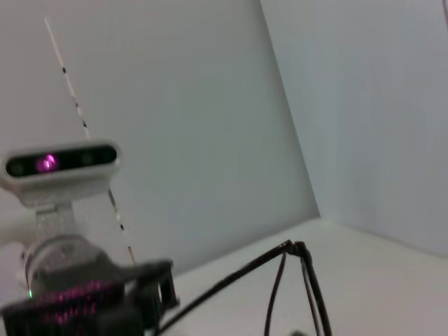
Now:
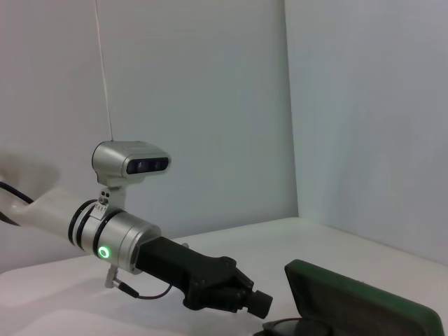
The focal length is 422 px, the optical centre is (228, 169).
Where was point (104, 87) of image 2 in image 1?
[92, 132]
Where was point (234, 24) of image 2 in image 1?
[216, 31]
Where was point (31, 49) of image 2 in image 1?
[8, 114]
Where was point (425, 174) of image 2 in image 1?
out of view
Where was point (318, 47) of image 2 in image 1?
[310, 39]
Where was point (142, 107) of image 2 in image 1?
[136, 143]
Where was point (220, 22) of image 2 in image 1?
[200, 32]
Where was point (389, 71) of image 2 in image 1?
[390, 60]
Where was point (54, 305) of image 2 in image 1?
out of view
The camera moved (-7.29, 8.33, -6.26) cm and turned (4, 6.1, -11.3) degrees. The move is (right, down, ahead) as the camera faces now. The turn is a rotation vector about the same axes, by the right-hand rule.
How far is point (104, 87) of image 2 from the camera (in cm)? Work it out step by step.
In image 1: (92, 132)
Lens distortion: small
With the camera's turn undone = (92, 132) rotated by (-4, -6.1, 11.3) degrees = (49, 129)
Parallax in x = 49 - 104 = -55 px
Pixels from centre = 49 - 228 = -179 px
Depth = (focal length * move right - pixels from centre * move ahead) / parallax = (422 * (-7.29) - (-179) * (-6.26)) / (-55) = (-3076.38 - 1120.54) / (-55) = -4196.92 / (-55) = 76.3 cm
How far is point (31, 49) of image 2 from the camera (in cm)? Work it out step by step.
In image 1: (8, 114)
Lens distortion: small
With the camera's turn undone = (8, 114) rotated by (-4, -6.1, 11.3) degrees = (-36, 92)
Parallax in x = -36 - 31 = -67 px
Pixels from centre = -36 - 228 = -264 px
Depth = (focal length * move right - pixels from centre * move ahead) / parallax = (422 * (-7.29) - (-264) * (-6.26)) / (-67) = (-3076.38 - 1652.64) / (-67) = -4729.02 / (-67) = 70.6 cm
